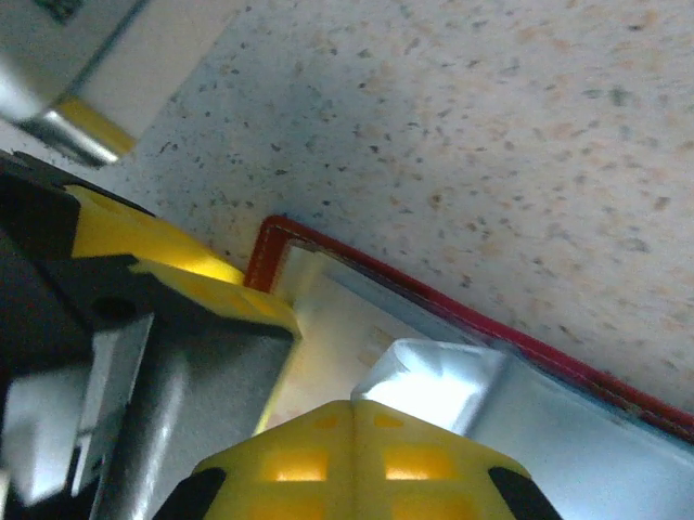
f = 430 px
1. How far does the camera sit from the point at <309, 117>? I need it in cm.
about 12.7 cm
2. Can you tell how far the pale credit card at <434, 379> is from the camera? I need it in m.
about 0.119 m
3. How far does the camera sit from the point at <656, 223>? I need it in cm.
about 10.8 cm
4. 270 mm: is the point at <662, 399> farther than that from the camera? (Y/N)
N
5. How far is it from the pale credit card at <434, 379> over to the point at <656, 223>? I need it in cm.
about 7.1 cm
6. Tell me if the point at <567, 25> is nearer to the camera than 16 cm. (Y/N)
Y
